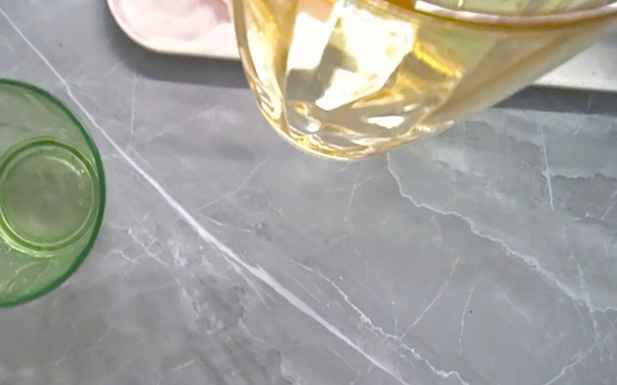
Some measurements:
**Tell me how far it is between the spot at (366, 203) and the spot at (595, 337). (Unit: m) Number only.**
0.174

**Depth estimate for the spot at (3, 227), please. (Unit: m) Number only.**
0.255

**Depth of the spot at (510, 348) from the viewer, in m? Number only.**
0.343

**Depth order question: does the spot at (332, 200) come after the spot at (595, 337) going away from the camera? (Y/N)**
N.

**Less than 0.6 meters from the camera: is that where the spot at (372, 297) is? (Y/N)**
Y.

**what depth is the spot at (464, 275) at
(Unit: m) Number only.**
0.335

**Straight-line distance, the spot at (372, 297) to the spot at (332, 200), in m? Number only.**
0.061

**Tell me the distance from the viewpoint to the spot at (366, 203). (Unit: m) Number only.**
0.317

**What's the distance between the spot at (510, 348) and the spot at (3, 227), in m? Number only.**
0.314

